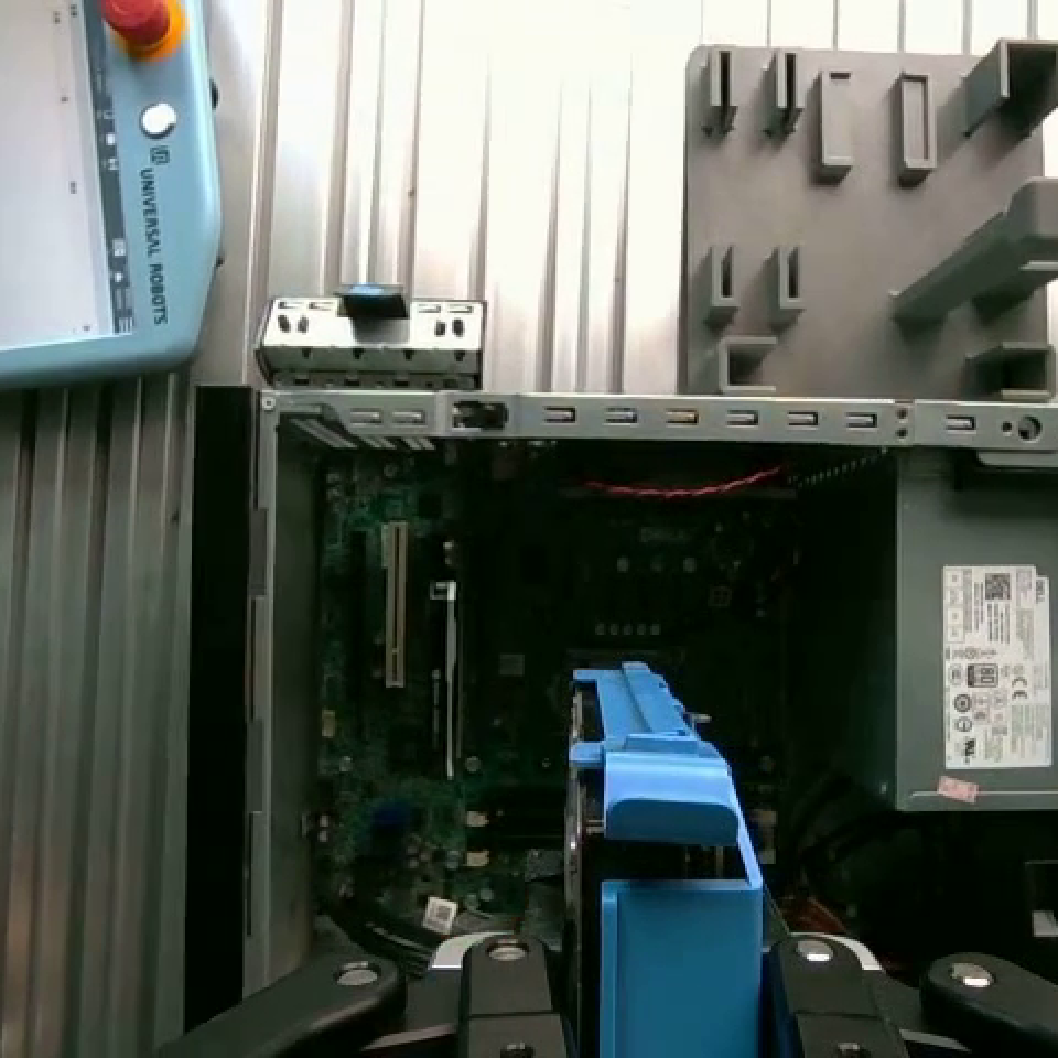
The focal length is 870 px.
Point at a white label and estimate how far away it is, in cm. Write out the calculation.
Pixel: (995, 642)
Edge pixels: (994, 566), (998, 767)
Size in the image = sqrt((998 - 994)^2 + (767 - 566)^2) = 201 px
True size: about 7.7 cm
Distance from the camera = focal length * true size / size in the image = 870 * 7.7 / 201 = 33.3 cm
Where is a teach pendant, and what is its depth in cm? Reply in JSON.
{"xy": [25, 199], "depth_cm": 44.1}
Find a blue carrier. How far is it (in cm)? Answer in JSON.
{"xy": [668, 880], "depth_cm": 11.3}
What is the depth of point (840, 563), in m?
0.40
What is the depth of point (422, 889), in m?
0.45
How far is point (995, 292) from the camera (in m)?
0.49
